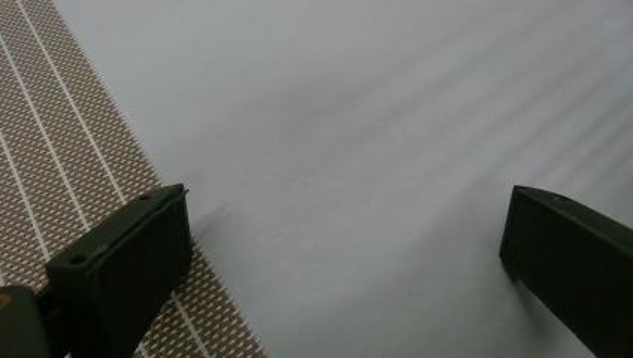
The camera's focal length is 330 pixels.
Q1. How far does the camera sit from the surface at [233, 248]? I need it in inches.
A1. ~3.9 inches

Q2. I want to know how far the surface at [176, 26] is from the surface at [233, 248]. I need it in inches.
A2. ~4.1 inches

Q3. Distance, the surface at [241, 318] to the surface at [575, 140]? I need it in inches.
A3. ~5.0 inches

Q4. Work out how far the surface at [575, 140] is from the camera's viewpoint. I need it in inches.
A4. ~4.5 inches

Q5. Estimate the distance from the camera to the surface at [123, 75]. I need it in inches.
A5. ~5.1 inches

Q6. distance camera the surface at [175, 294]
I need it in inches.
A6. ~3.6 inches

